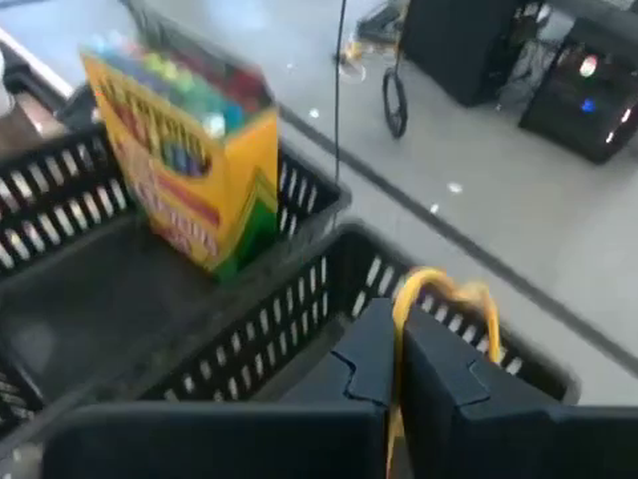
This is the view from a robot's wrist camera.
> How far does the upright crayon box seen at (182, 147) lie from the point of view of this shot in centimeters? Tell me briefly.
Roughly 16cm.
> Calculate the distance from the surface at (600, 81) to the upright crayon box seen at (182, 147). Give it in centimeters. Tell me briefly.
222cm or so.
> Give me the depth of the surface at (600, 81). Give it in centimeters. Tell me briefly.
182cm, roughly.
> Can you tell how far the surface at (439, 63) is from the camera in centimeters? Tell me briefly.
About 217cm from the camera.
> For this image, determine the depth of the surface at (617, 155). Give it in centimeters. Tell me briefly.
Looks like 206cm.
